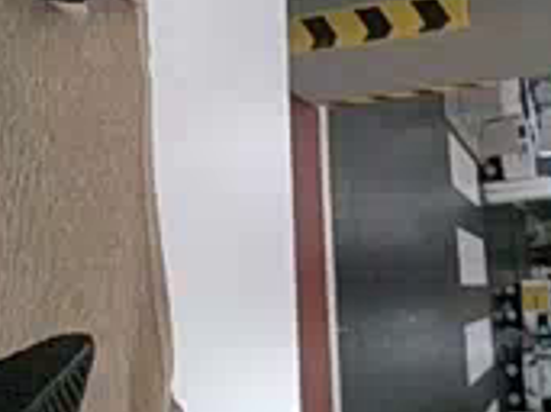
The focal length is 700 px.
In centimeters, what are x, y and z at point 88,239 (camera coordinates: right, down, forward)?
(-8.9, 1.6, 35.4)

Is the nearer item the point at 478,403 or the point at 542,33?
the point at 542,33

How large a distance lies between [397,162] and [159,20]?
432.7 cm

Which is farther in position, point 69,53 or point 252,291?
point 252,291

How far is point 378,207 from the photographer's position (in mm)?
4112

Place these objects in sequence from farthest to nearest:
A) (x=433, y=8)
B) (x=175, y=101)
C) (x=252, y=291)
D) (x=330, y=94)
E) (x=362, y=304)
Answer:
(x=362, y=304) > (x=330, y=94) > (x=433, y=8) > (x=252, y=291) > (x=175, y=101)

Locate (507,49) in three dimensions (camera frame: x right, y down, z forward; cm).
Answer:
(82.8, -55.7, 238.9)

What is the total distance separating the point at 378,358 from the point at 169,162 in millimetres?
3566

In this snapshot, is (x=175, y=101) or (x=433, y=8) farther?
(x=433, y=8)

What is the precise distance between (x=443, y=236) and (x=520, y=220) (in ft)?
16.569

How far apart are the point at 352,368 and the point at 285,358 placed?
297.5 cm

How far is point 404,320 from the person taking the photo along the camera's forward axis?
14.463 feet

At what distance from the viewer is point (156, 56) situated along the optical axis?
1.431 feet

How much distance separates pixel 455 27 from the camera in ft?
7.060

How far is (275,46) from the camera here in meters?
0.614

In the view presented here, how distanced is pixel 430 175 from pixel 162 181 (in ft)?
17.779

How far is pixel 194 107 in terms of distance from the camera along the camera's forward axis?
475mm

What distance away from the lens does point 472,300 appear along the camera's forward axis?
7032 mm

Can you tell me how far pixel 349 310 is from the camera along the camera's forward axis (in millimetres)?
3456

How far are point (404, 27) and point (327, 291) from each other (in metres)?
1.363

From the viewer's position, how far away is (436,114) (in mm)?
6180

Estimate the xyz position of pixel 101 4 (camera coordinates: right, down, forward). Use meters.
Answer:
(-0.090, -0.106, 0.373)

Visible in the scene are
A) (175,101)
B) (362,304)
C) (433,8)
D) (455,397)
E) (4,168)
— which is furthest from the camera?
(455,397)
